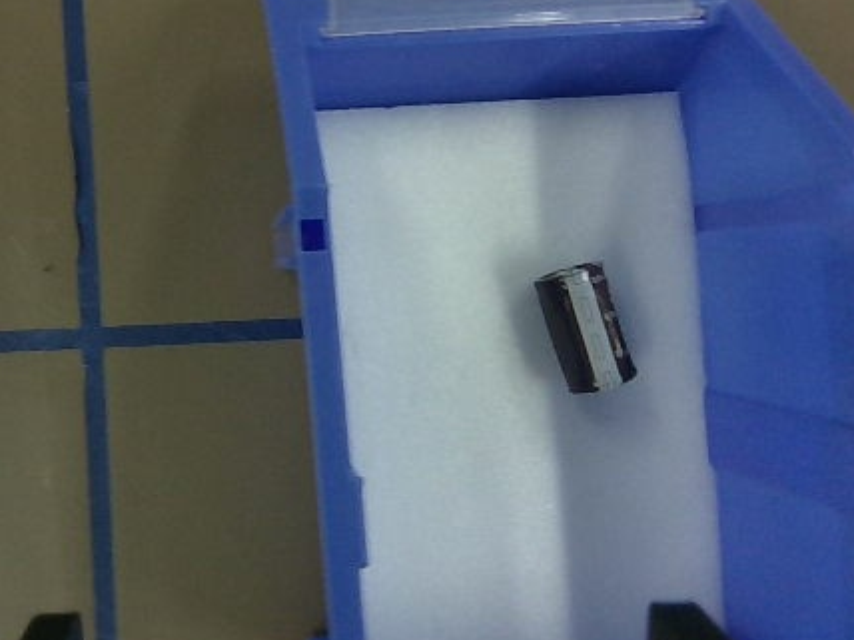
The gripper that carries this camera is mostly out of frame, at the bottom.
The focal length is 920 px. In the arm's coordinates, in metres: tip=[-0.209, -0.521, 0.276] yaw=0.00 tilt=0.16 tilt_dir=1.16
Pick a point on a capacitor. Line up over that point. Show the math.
Capacitor: at (579, 316)
Going straight down, the gripper lands at: (282, 441)
Gap right in the image ≈ 0.136 m
Gap up in the image ≈ 0.056 m
Image right, in the arm's axes = (cos(yaw), sin(yaw)) = (cos(0.00), sin(0.00)) = (1.000, 0.000)
Image up, in the arm's axes = (-sin(yaw), cos(yaw)) = (0.000, 1.000)
Move = gap right * image right + gap up * image up = 0.136 * (1.000, 0.000) + 0.056 * (0.000, 1.000) = (0.136, 0.056) m
Goal = tip + move = (-0.209, -0.521) + (0.136, 0.056) = (-0.073, -0.465) m
Length of the move = sqrt(0.136^2 + 0.056^2) = 0.147 m
Already lined up (within 0.02 m)? 0.147 >= 0.02, so no
